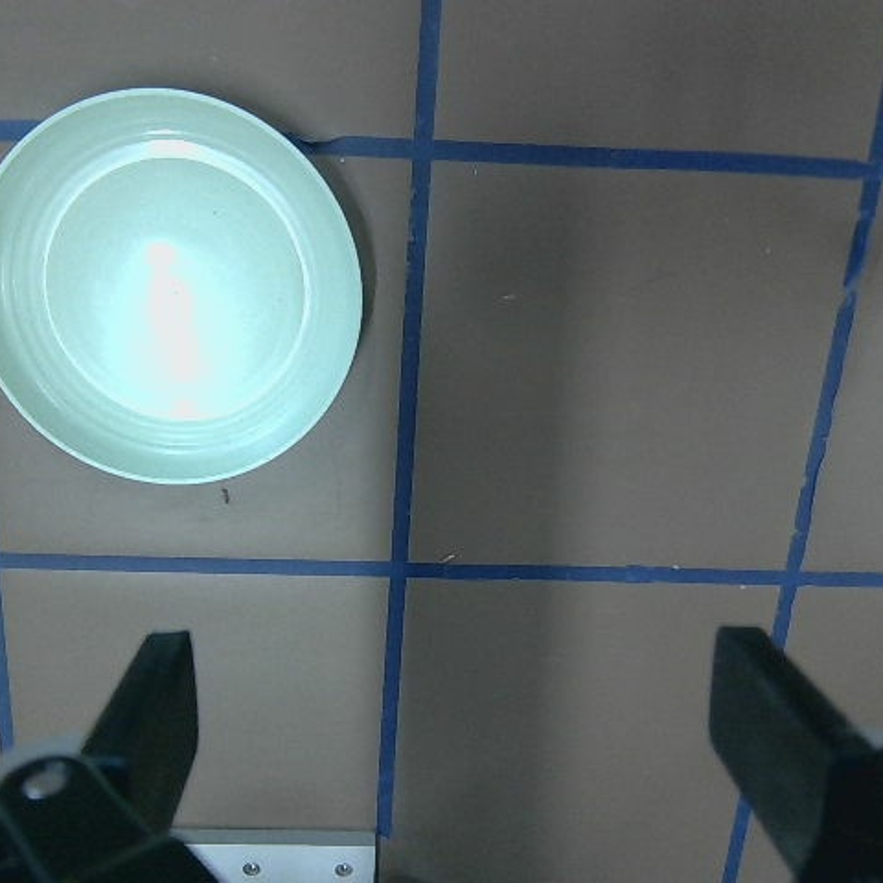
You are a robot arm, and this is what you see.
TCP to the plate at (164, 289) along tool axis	304 mm.
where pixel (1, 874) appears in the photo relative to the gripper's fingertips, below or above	Below.
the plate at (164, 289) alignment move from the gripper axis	136 mm left; 55 mm up.
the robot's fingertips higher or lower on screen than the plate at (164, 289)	Lower.
